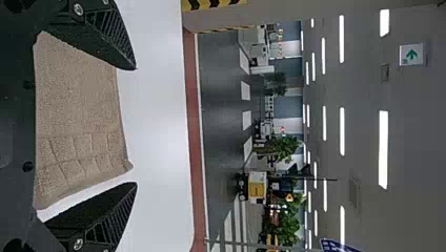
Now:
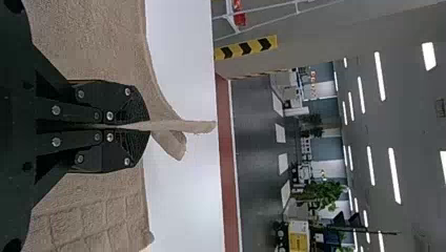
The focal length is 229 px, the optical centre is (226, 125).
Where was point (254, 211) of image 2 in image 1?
[217, 163]
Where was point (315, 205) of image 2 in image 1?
[273, 158]
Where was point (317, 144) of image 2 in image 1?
[279, 102]
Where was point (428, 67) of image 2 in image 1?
[382, 34]
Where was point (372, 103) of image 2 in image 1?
[332, 65]
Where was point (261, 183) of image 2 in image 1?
[225, 138]
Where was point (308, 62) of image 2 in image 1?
[276, 20]
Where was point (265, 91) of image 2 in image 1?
[232, 48]
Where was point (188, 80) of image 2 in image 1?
[157, 37]
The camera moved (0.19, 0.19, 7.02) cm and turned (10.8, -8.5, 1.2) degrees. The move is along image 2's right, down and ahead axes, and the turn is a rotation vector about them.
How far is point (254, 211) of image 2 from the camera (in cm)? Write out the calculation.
Same point in image 1: (217, 163)
Lens distortion: small
Without the rotation = (217, 163) rotated by (-10.8, 8.5, -1.2) degrees = (253, 210)
Parallax in x = 253 - 254 = -1 px, too small to triangulate
Depth ≈ 384.1 cm
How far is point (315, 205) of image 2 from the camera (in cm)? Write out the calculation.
Same point in image 1: (273, 158)
Lens distortion: small
Without the rotation = (273, 158) rotated by (-10.8, 8.5, -1.2) degrees = (314, 205)
Parallax in x = 314 - 315 = -1 px, too small to triangulate
Depth ≈ 793.8 cm
